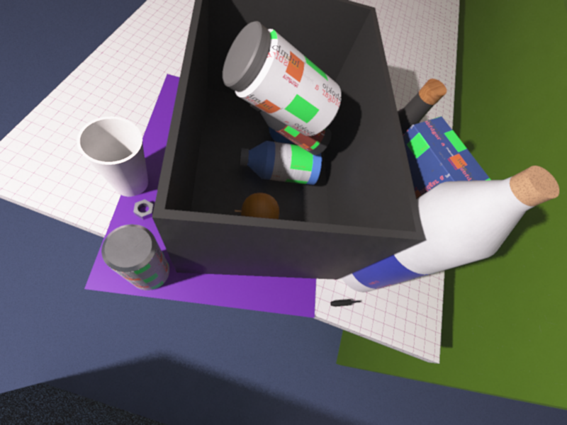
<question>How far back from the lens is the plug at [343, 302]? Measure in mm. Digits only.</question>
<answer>464</answer>
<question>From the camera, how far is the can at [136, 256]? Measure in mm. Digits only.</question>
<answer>301</answer>
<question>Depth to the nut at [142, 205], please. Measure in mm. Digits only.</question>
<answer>450</answer>
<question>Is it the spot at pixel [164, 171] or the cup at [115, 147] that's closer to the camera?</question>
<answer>spot at pixel [164, 171]</answer>
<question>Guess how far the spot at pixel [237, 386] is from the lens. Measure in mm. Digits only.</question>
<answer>1018</answer>
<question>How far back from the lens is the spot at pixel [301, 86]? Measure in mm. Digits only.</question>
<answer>324</answer>
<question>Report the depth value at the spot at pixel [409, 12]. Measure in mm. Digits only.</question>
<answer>899</answer>
